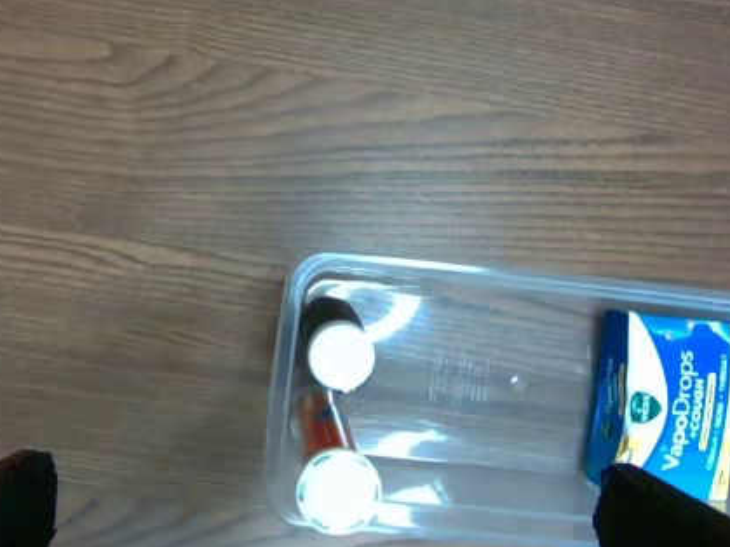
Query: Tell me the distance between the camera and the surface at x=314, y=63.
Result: 365 mm from the camera.
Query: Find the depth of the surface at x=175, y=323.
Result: Its depth is about 348 mm.
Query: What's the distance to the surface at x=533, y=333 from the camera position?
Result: It's about 383 mm away.
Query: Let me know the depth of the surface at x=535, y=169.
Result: Somewhere near 386 mm.
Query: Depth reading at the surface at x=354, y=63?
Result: About 369 mm from the camera.
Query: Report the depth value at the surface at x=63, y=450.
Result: 336 mm.
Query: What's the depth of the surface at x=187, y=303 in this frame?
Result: It's roughly 349 mm from the lens.
